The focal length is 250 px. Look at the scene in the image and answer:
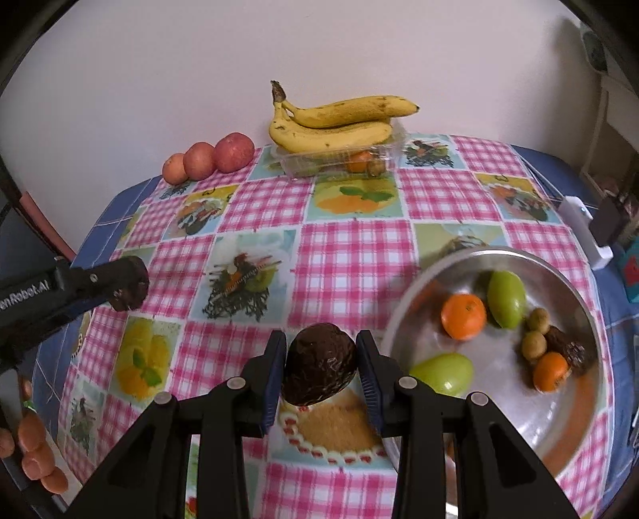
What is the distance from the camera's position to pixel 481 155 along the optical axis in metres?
0.315

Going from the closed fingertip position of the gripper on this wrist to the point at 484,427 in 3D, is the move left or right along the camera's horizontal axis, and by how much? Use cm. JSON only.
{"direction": "right", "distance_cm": 5.1}

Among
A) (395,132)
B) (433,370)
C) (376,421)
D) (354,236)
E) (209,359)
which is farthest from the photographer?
(395,132)

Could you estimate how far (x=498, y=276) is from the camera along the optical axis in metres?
0.174

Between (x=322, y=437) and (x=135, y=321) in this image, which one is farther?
(x=135, y=321)

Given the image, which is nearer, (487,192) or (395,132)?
(487,192)

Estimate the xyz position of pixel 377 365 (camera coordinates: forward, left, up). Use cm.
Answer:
(9.1, -2.3, -3.6)

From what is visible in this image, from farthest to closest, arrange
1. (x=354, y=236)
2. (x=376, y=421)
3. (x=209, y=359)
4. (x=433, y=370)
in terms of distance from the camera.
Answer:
(x=354, y=236) > (x=209, y=359) > (x=433, y=370) > (x=376, y=421)

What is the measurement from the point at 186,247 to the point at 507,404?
41.7cm

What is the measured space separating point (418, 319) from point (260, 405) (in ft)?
0.504

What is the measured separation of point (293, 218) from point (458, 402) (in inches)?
10.26

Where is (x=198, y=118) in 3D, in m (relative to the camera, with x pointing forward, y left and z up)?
(0.398, 0.255, 0.332)

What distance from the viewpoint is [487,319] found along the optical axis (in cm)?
18.3

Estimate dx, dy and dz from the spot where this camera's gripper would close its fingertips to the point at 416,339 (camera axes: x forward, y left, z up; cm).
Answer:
(5.6, -8.0, -1.7)

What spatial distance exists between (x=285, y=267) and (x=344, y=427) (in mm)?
167

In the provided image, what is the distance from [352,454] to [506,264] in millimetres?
216

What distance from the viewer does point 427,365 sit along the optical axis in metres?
0.150

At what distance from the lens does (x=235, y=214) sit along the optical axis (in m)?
0.322

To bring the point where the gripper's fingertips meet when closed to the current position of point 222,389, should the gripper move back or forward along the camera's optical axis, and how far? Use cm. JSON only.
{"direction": "back", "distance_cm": 5.5}

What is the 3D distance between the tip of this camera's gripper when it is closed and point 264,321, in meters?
0.113

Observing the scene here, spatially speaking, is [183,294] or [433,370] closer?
[433,370]

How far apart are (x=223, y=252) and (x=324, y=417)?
22.1 centimetres

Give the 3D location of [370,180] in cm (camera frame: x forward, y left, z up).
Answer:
(31.2, -7.1, 12.8)

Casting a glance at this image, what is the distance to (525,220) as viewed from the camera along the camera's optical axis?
219mm

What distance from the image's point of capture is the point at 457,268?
0.192 m

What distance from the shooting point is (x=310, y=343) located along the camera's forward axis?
10.8 cm

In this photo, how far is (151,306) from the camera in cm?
26.9
